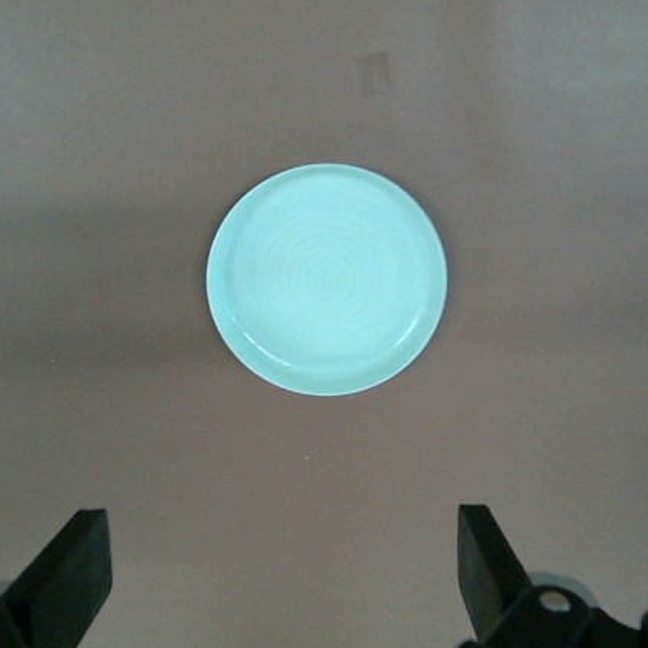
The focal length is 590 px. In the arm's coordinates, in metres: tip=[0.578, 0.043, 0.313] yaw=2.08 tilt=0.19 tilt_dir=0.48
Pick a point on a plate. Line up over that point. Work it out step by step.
Plate: at (327, 270)
Where the gripper would land: (312, 266)
Offset right in the image ≈ 0.012 m
Offset up in the image ≈ -0.003 m
Image right, in the arm's axes = (cos(yaw), sin(yaw)) = (cos(2.08), sin(2.08)) = (-0.487, 0.873)
Image up, in the arm's axes = (-sin(yaw), cos(yaw)) = (-0.873, -0.487)
Move = offset right × image right + offset up × image up = 0.012 × (-0.487, 0.873) + (-0.003) × (-0.873, -0.487) = (-0.003, 0.012) m
Goal = tip + move = (0.578, 0.043) + (-0.003, 0.012) = (0.575, 0.055) m
Distance to move = √((-0.003)² + 0.012²) = 0.012 m
Lined up before the move (within 0.02 m)? 0.012 < 0.02, so yes
